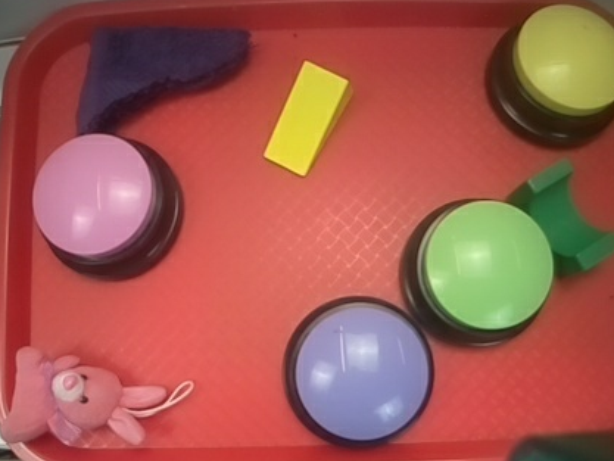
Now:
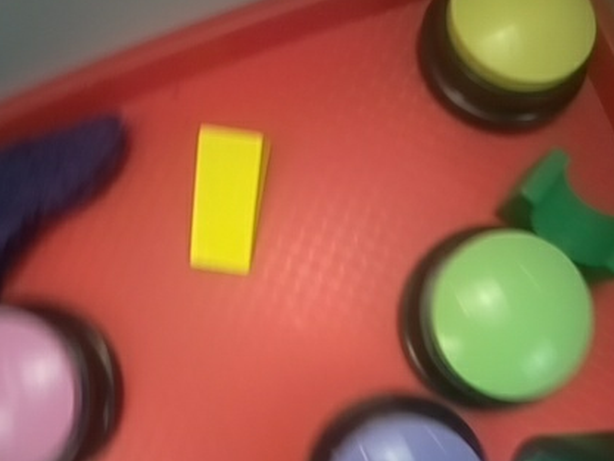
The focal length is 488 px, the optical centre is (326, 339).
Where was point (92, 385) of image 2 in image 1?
[159, 215]
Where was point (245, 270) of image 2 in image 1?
[302, 174]
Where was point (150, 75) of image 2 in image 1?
[283, 14]
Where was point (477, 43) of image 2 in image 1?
[533, 69]
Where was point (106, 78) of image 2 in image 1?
[250, 5]
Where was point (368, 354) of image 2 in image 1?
[371, 269]
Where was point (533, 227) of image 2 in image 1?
[529, 212]
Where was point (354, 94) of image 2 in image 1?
[428, 77]
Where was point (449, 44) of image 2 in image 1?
[511, 65]
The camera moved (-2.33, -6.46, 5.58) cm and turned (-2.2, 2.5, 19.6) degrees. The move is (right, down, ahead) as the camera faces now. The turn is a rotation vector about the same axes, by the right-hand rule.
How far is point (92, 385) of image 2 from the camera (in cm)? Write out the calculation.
Same point in image 1: (159, 215)
Lens distortion: small
Without the rotation = (159, 215) rotated by (2.2, -2.5, -19.6) degrees = (97, 262)
Disparity in y = 262 - 385 = -123 px
Pixels from centre = 262 - 339 = -77 px
Depth = (focal length * move down - pixels from centre * move ahead) / disparity = (488 * (-6.46) - (-77) * 5.58) / (-123) = (-3152.48 - (-429.66)) / (-123) = -2722.82 / (-123) = 22.1 cm
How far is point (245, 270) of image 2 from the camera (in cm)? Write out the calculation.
Same point in image 1: (302, 174)
Lens distortion: small
Without the rotation = (302, 174) rotated by (2.2, -2.5, -19.6) degrees = (222, 174)
Disparity in y = 174 - 270 = -96 px
Pixels from centre = 174 - 339 = -165 px
Depth = (focal length * move down - pixels from centre * move ahead) / disparity = (488 * (-6.46) - (-165) * 5.58) / (-96) = (-3152.48 - (-920.7)) / (-96) = -2231.78 / (-96) = 23.2 cm
